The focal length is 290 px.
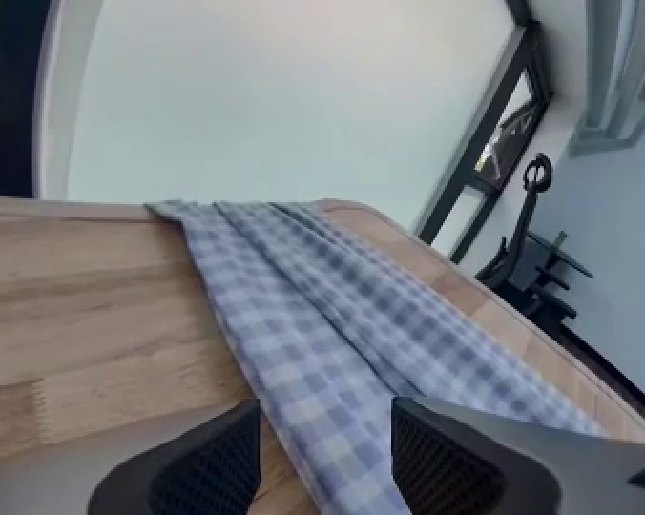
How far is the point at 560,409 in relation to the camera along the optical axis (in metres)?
0.19

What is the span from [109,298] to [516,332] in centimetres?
43.1

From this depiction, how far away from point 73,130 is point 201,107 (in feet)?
0.89

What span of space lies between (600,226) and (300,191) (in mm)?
3076

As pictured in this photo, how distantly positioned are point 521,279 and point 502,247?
149.5cm

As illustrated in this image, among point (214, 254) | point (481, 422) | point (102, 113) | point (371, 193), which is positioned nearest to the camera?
point (481, 422)

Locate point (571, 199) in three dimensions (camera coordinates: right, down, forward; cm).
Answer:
(252.2, -60.6, 235.1)

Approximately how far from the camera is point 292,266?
0.25m

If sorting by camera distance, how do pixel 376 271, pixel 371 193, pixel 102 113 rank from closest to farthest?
pixel 376 271, pixel 102 113, pixel 371 193

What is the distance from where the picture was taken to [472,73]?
1.11 m

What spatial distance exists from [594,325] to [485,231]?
1.70 m

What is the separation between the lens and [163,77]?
1.617ft

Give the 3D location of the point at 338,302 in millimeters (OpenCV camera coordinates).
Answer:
(13, 35, 224)

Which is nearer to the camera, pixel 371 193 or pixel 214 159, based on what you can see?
pixel 214 159

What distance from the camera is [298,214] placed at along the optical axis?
354mm

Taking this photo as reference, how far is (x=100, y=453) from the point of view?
1.98 inches

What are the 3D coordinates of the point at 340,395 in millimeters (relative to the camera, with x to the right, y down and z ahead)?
(10, 81, 158)

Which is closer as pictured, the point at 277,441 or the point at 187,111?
the point at 277,441

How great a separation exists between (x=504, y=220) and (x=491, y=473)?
2501mm

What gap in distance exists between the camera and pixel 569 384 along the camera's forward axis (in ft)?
0.87

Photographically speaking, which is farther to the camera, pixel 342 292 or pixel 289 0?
pixel 289 0

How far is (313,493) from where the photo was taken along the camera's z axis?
108mm

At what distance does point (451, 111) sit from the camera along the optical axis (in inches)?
46.79
